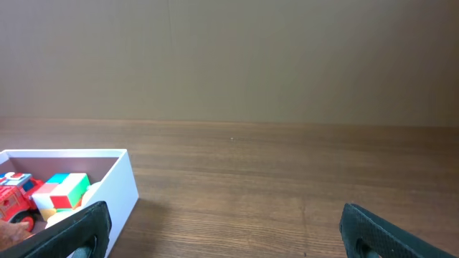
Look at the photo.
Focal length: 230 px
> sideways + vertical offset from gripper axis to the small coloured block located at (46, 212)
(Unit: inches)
left: 9.9 in / down: 6.6 in
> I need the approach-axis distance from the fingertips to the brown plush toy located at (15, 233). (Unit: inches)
4.2 in
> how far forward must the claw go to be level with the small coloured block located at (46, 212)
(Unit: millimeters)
167 mm
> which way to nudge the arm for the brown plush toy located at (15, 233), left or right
left
